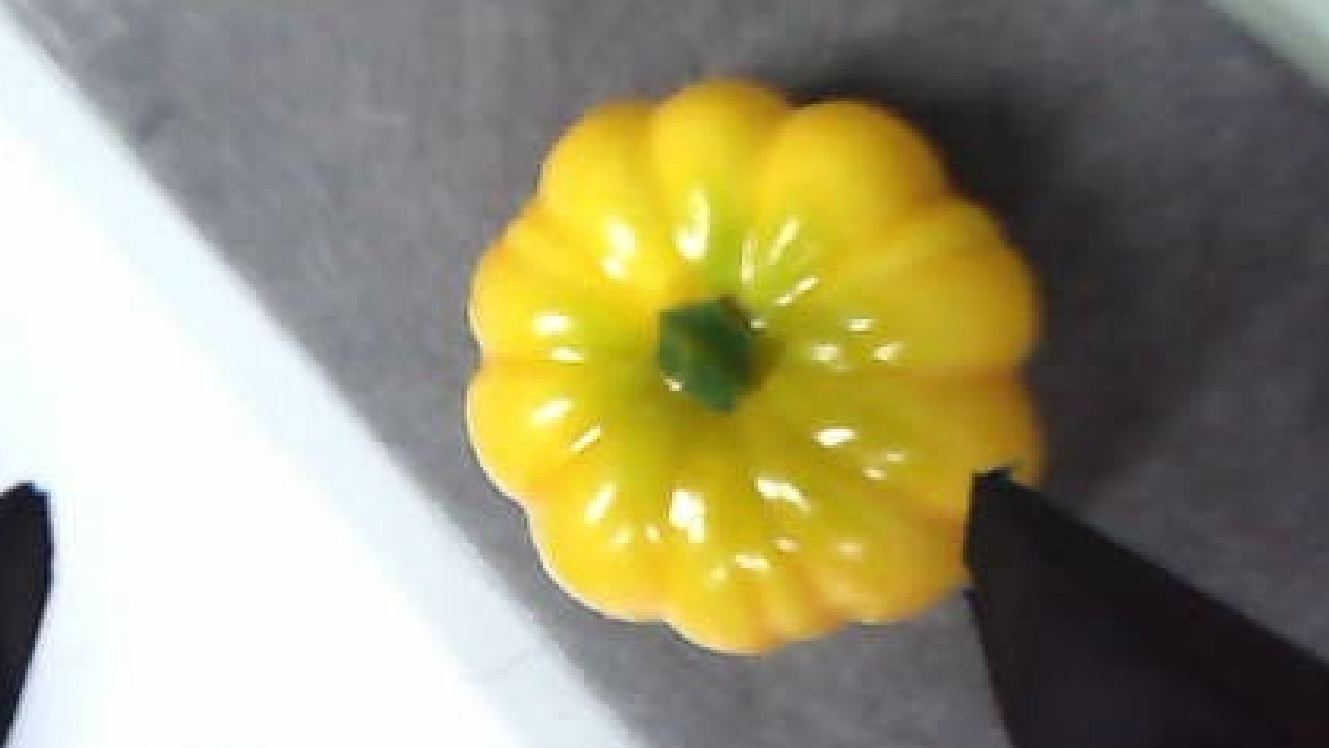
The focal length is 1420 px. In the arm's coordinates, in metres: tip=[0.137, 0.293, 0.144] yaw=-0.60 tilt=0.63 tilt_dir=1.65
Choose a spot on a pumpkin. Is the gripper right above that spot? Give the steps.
Pumpkin: at (752, 361)
Where the gripper would land: (722, 466)
Offset right in the picture ~ 0.003 m
Offset up in the picture ~ 0.013 m
Picture right, in the arm's axes = (cos(yaw), sin(yaw)) = (cos(-0.60), sin(-0.60)) = (0.825, -0.565)
Picture up, in the arm's axes = (-sin(yaw), cos(yaw)) = (0.565, 0.825)
Move = offset right * picture right + offset up * picture up = 0.003 * (0.825, -0.565) + 0.013 * (0.565, 0.825) = (0.010, 0.009) m
Goal = tip + move = (0.137, 0.293) + (0.010, 0.009) = (0.147, 0.302) m
Length of the move = sqrt(0.010**2 + 0.009**2) = 0.013 m
Lined up (within 0.02 m)? 0.013 < 0.02, so yes
